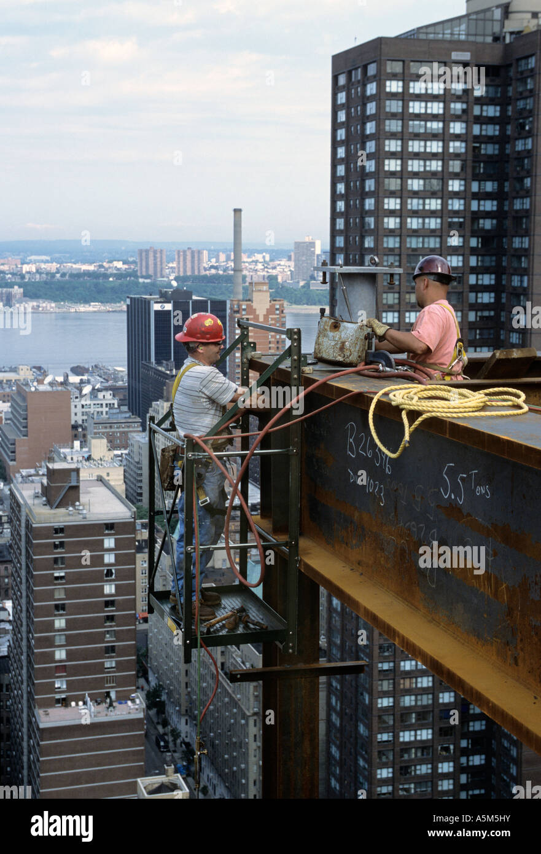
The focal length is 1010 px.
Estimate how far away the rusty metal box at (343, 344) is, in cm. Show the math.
Edge pixels: (317, 329), (373, 340)
True span ≈ 30.0 cm
Span in the image = √((373 − 317)² + (340 − 329)²) = 57 px
Distance = focal length × true span / span in the image = 1010 × 30.0 / 57 = 531.6 cm
